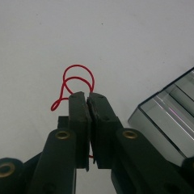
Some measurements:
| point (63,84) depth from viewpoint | 19.9 centimeters |
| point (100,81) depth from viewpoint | 21.0 centimeters |
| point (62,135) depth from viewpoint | 7.3 centimeters |
